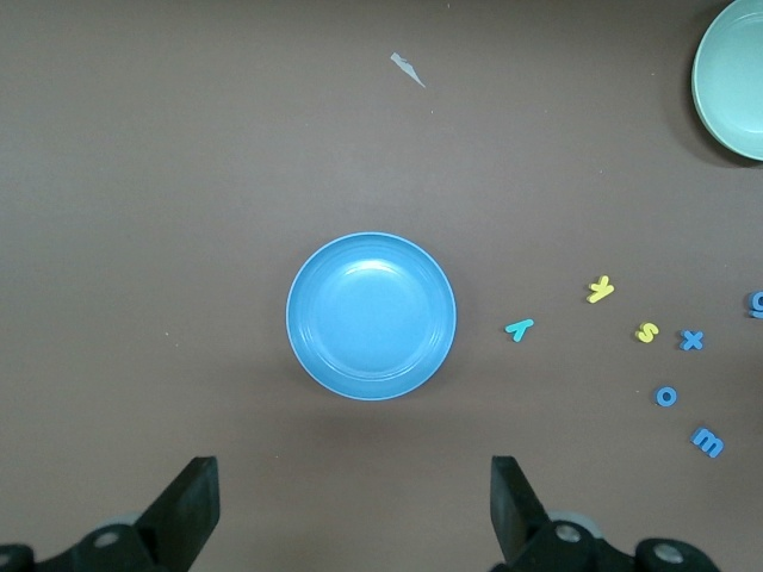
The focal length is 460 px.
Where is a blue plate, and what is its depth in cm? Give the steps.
Pixel: (371, 317)
Opposite edges: (285, 316), (457, 316)
Size in pixels = 457 - 285 = 172 px
Physical size ≈ 19.9 cm
Distance = focal length · physical size / size in pixels = 460 · 19.9 / 172 = 53.2 cm
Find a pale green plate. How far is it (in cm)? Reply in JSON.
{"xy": [732, 72], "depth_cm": 54.2}
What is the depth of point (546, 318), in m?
0.566
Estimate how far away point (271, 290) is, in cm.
55.8
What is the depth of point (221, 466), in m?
0.571
